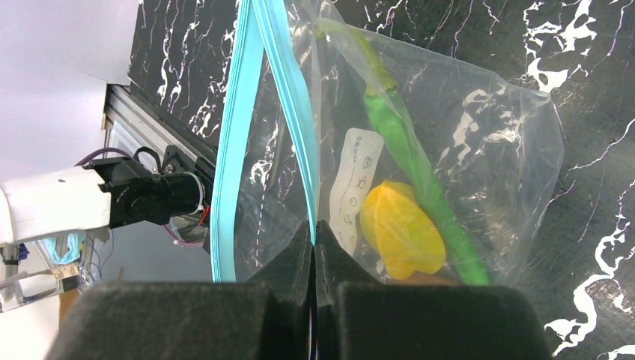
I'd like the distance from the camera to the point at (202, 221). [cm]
Roughly 50.2 centimetres from the viewpoint.

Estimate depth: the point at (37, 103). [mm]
562 millimetres.

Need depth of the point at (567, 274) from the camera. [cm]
25.3 centimetres, roughly.

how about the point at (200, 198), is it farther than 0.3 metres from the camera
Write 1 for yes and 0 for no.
1

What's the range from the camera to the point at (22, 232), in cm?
The point at (22, 232) sits about 32.3 centimetres away.

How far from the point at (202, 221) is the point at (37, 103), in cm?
Roughly 37.4 centimetres.

